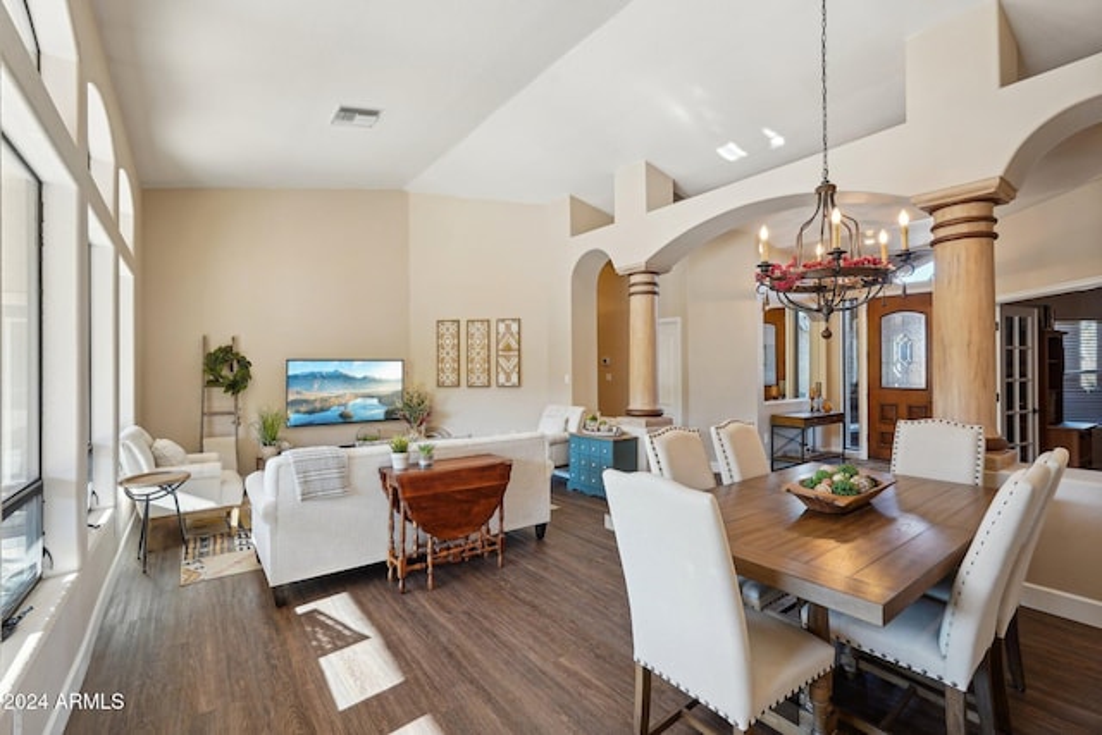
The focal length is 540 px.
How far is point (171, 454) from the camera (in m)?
4.500
